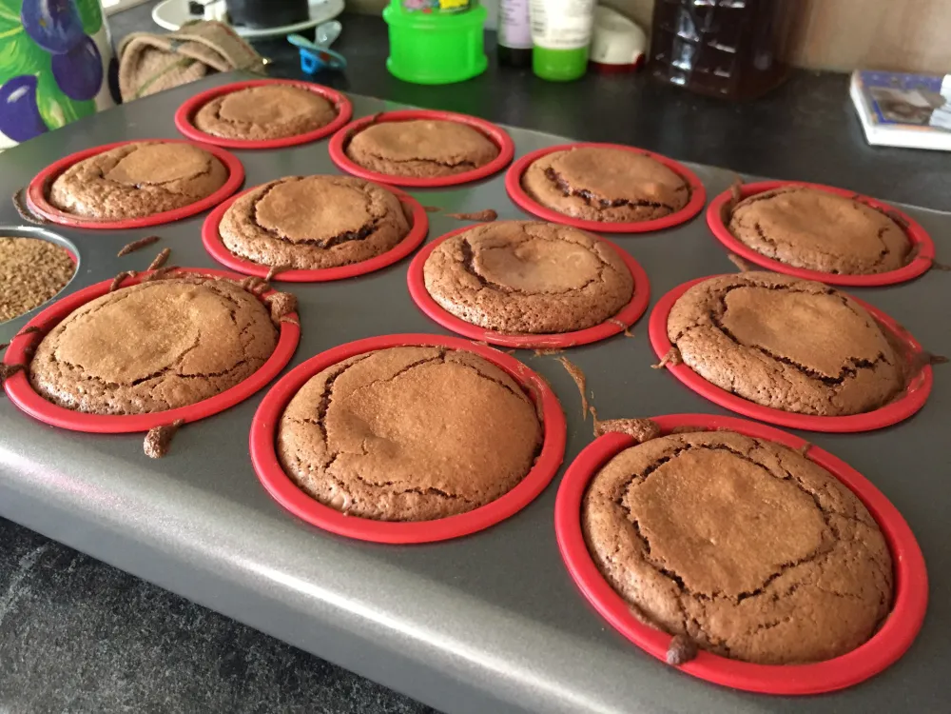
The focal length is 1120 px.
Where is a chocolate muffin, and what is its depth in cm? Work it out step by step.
Position in the image: (738, 548)
Edges: (587, 491), (889, 605)
Size in the image = √((889 − 587)² + (605 − 491)²) = 323 px
Real size ≈ 6.4 cm
Depth = focal length × real size / size in the image = 1120 × 6.4 / 323 = 22.2 cm
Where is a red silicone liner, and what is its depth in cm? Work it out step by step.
Position in the image: (734, 668)
Edges: (554, 511), (920, 628)
Size in the image = √((920 − 554)² + (628 − 511)²) = 384 px
Real size ≈ 7.3 cm
Depth = focal length × real size / size in the image = 1120 × 7.3 / 384 = 21.3 cm
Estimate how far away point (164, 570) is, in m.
0.234
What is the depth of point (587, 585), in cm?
21.5
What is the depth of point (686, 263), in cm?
30.3
